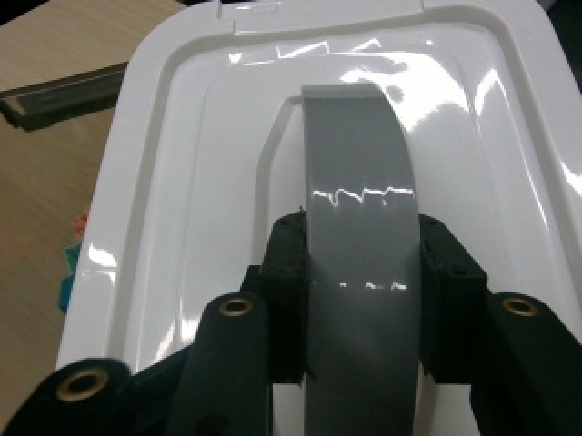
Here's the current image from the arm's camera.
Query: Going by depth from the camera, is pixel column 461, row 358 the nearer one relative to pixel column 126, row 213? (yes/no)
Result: Yes.
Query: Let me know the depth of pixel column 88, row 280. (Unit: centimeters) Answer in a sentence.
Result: Pixel column 88, row 280 sits about 11.8 centimeters away.
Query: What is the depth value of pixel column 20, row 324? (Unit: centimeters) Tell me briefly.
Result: About 32.5 centimeters from the camera.
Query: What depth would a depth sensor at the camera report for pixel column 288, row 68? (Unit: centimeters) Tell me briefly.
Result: 16.9 centimeters from the camera.
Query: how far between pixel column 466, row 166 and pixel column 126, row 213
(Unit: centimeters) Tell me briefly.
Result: 11.4 centimeters or so.
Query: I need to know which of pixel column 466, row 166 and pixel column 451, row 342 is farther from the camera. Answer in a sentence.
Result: I'd go with pixel column 466, row 166.
